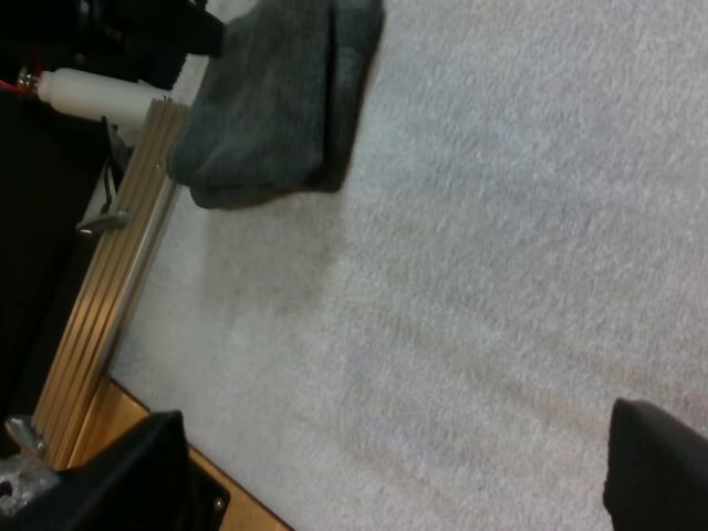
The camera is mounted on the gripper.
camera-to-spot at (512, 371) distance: 36.8 centimeters
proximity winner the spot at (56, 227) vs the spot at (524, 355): the spot at (524, 355)
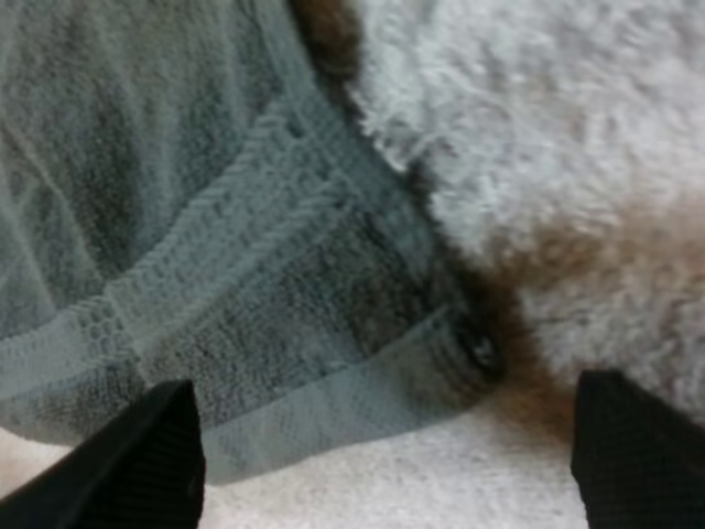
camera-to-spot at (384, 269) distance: 14.1 centimeters
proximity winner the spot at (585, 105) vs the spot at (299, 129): the spot at (585, 105)
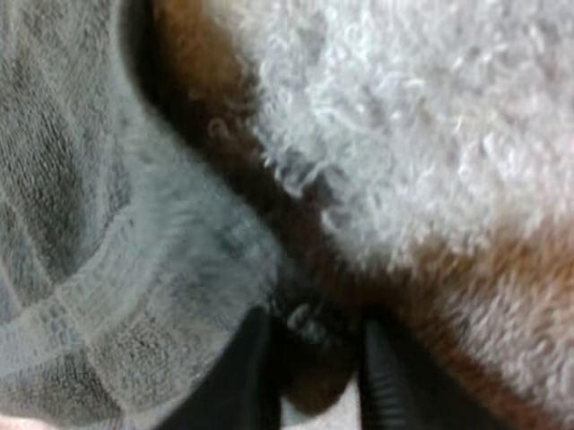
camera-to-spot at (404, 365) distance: 8.1 centimeters
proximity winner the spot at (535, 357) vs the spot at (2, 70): the spot at (535, 357)
